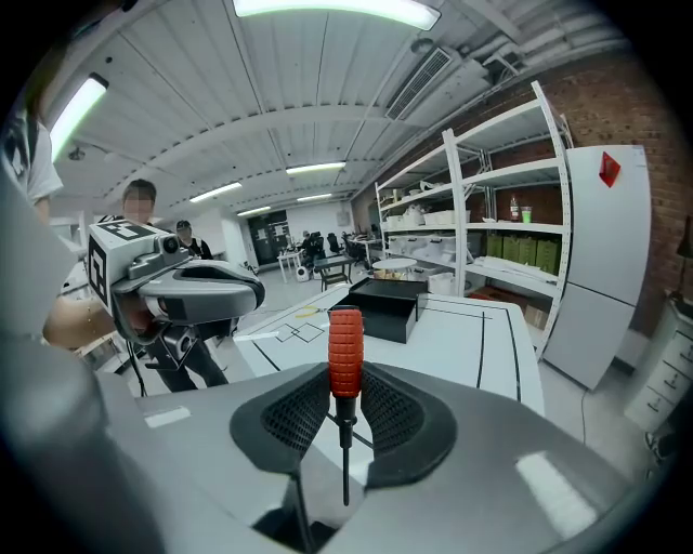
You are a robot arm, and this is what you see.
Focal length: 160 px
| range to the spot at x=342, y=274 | 2.95m |
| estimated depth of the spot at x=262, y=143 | 2.16m |
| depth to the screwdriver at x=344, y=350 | 0.10m |
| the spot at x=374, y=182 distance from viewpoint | 4.55m |
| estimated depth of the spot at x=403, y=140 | 2.74m |
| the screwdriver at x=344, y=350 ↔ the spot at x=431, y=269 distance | 2.26m |
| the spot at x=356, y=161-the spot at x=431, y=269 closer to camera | The spot at x=431, y=269 |
